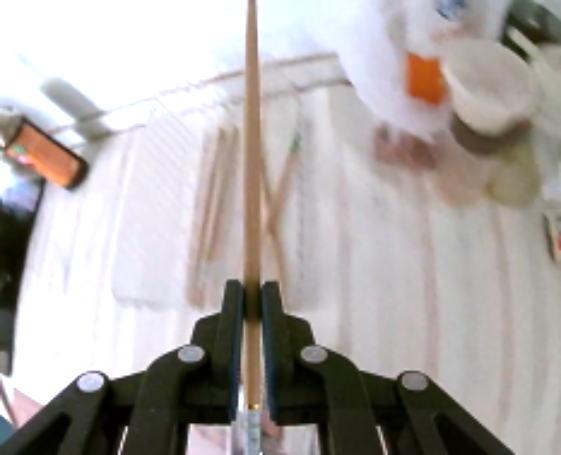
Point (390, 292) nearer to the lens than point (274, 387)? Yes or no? No.
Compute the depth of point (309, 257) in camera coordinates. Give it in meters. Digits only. 0.339
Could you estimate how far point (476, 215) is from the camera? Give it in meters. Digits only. 0.303
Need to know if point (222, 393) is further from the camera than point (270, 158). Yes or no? No.
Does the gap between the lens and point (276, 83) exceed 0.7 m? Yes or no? No.
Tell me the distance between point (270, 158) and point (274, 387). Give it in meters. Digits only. 0.339
